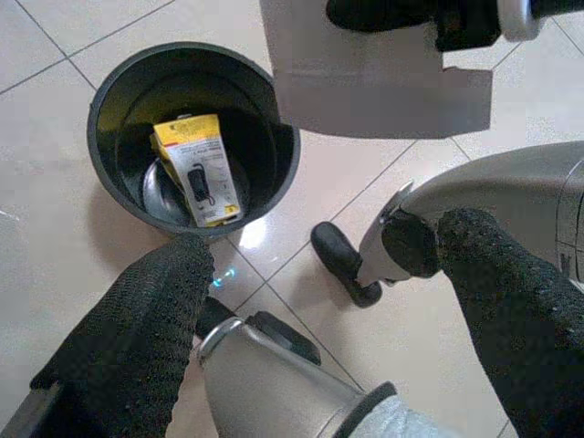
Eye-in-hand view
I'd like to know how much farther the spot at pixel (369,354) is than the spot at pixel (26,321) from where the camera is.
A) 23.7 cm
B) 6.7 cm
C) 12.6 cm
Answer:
C) 12.6 cm
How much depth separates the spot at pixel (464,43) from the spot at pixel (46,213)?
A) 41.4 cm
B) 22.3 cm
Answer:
A) 41.4 cm
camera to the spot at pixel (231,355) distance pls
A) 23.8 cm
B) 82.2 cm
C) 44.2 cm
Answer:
A) 23.8 cm
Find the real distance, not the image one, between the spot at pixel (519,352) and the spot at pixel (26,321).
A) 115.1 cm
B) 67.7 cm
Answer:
B) 67.7 cm
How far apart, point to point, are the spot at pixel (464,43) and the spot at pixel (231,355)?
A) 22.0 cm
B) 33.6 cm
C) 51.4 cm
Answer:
A) 22.0 cm
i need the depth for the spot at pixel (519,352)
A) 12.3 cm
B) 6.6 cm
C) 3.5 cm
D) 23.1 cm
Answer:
B) 6.6 cm
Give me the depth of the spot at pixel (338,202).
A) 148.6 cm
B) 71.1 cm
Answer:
B) 71.1 cm
